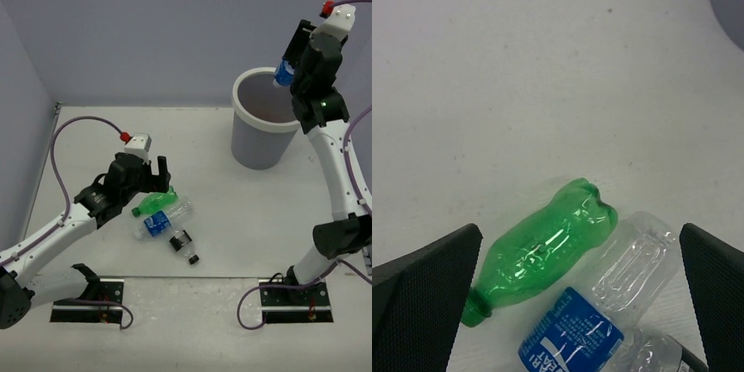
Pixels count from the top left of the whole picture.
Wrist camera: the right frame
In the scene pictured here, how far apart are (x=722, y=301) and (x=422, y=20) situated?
14.97 inches

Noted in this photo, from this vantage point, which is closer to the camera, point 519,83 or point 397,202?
point 397,202

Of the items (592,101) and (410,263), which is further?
(592,101)

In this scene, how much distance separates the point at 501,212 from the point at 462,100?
119mm

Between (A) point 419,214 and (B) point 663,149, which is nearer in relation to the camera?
(A) point 419,214

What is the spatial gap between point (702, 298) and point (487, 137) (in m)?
0.272

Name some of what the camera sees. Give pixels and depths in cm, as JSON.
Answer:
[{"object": "green plastic bottle", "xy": [542, 251], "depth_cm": 27.7}]

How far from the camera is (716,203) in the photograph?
1.159ft

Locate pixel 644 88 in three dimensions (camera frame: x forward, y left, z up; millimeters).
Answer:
(370, -97, 110)

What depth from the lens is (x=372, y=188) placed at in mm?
323

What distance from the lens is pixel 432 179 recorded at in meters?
0.329

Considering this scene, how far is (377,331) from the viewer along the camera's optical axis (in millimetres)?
83

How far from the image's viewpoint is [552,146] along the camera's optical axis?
347mm

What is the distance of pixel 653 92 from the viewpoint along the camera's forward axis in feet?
1.215

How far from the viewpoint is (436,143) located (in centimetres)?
33.6

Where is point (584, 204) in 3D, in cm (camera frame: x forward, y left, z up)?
(28.0, -2.2, -1.5)

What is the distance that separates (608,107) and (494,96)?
119 millimetres

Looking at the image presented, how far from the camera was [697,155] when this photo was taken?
0.362m
